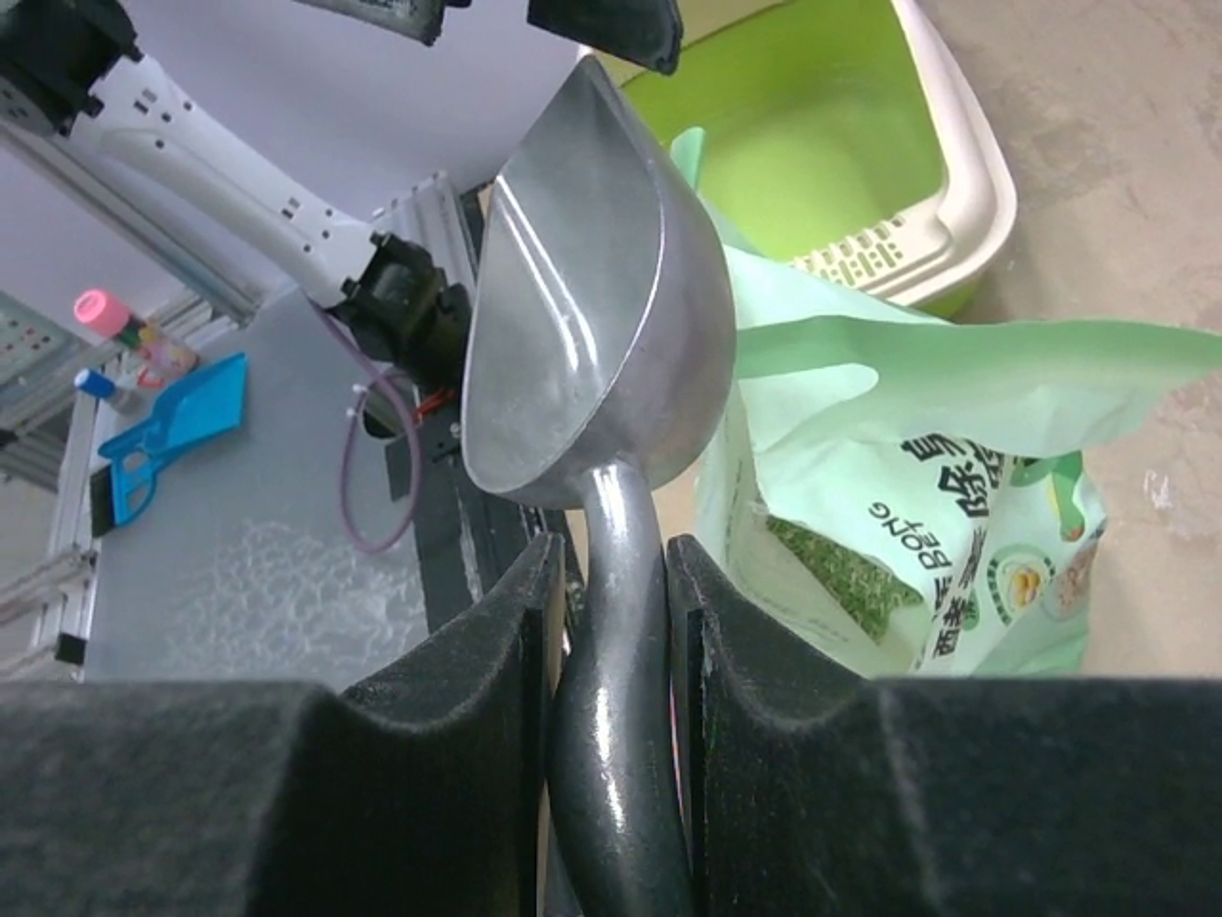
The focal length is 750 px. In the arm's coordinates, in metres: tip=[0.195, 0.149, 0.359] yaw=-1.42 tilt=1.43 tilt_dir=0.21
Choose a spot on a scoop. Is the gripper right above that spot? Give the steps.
Scoop: at (613, 405)
Where the gripper would land: (618, 548)
Offset right in the picture ≈ 0.006 m
Offset up in the picture ≈ 0.021 m
Picture right, in the arm's axes = (cos(yaw), sin(yaw)) = (cos(-1.42), sin(-1.42)) = (0.150, -0.989)
Picture up, in the arm's axes = (-sin(yaw), cos(yaw)) = (0.989, 0.150)
Move = offset right · picture right + offset up · picture up = 0.006 · (0.150, -0.989) + 0.021 · (0.989, 0.150) = (0.022, -0.003) m
New position = tip + move = (0.195, 0.149) + (0.022, -0.003) = (0.217, 0.146) m
Length of the move = √(0.022² + (-0.003)²) = 0.022 m
Lined up (within 0.02 m)? 0.022 ≥ 0.02, so no
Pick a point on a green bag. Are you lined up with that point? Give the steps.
Green bag: at (898, 497)
Where the gripper would land: (618, 548)
Offset right in the picture ≈ 0.051 m
Offset up in the picture ≈ 0.063 m
Picture right, in the arm's axes = (cos(yaw), sin(yaw)) = (cos(-1.42), sin(-1.42)) = (0.150, -0.989)
Picture up, in the arm's axes = (-sin(yaw), cos(yaw)) = (0.989, 0.150)
Move = offset right · picture right + offset up · picture up = 0.051 · (0.150, -0.989) + 0.063 · (0.989, 0.150) = (0.070, -0.041) m
New position = tip + move = (0.195, 0.149) + (0.070, -0.041) = (0.265, 0.108) m
Length of the move = √(0.070² + (-0.041)²) = 0.081 m
Lined up (within 0.02 m)? 0.081 ≥ 0.02, so no
